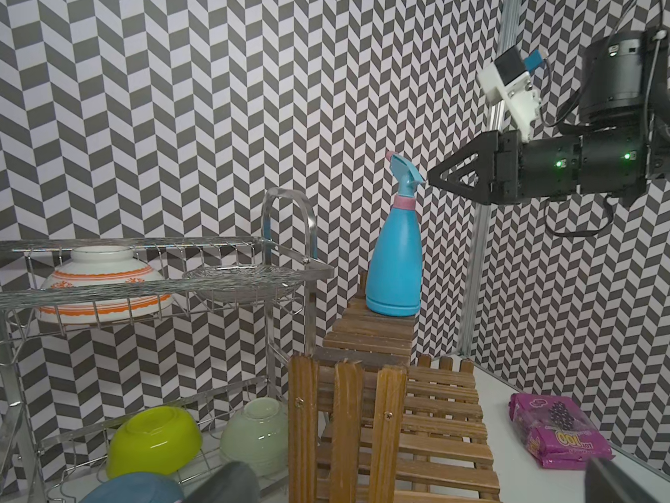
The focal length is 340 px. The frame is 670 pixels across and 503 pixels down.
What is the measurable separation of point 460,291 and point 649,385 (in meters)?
0.469

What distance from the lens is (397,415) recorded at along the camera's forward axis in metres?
0.273

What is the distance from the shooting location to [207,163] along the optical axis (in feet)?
1.954

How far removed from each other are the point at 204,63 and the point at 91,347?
434 millimetres

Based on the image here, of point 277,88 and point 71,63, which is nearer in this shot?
point 71,63

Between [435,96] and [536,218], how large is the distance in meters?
0.373

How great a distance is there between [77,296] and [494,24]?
3.248 feet

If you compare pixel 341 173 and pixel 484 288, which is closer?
pixel 341 173

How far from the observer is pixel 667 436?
54.1cm

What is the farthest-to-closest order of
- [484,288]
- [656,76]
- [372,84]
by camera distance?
[484,288]
[372,84]
[656,76]

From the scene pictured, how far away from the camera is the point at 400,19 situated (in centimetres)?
70.3

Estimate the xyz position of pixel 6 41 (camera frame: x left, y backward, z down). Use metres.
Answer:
(0.371, -0.483, -0.225)

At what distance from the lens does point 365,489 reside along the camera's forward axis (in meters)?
0.315

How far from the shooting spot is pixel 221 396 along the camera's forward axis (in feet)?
2.164

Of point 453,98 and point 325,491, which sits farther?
point 453,98

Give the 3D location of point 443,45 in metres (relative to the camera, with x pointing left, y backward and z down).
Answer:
(-0.254, -0.765, -0.438)

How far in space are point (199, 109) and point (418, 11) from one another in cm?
48.7

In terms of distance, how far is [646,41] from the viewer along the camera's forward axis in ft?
0.859

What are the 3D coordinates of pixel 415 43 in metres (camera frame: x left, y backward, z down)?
(-0.181, -0.727, -0.415)

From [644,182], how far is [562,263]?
0.536 metres

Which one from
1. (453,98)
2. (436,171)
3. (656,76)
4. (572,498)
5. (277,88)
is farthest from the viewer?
(453,98)

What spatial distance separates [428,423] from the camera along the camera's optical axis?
41.5 cm

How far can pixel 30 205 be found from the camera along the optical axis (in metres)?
0.521
